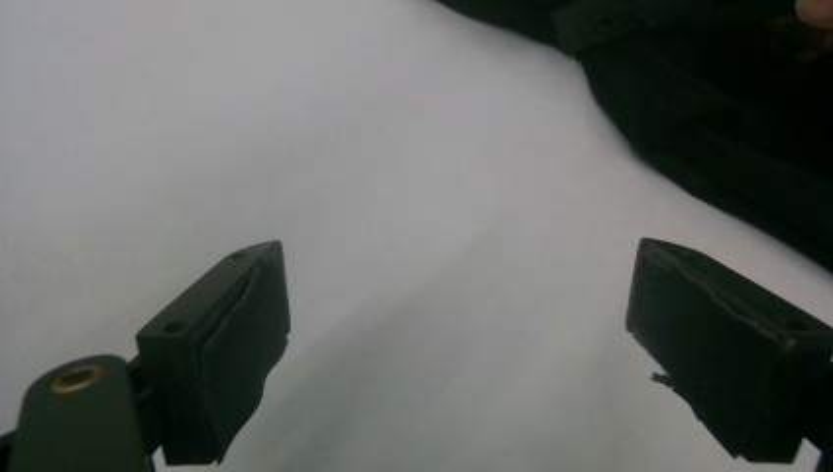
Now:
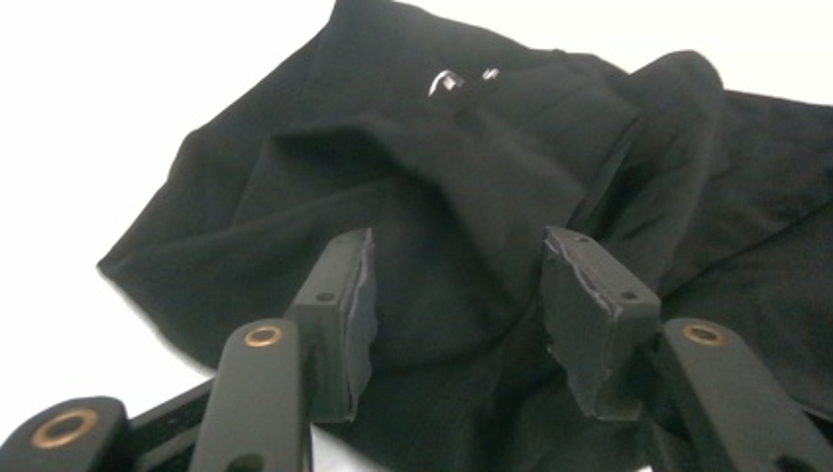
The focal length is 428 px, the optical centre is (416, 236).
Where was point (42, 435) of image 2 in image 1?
on the gripper
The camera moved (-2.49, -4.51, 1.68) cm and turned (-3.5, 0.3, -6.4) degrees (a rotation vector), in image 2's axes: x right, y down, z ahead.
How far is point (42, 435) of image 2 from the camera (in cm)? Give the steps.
In image 1: it moves with the camera, so can't triangulate
Depth by eye ≈ 5.3 cm
